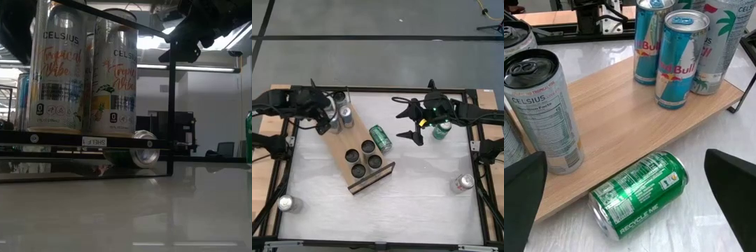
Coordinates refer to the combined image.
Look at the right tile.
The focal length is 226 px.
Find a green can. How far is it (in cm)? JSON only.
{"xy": [640, 192], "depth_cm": 25.9}
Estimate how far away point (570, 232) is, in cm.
29.8
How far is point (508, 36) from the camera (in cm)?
23.4
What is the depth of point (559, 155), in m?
0.263
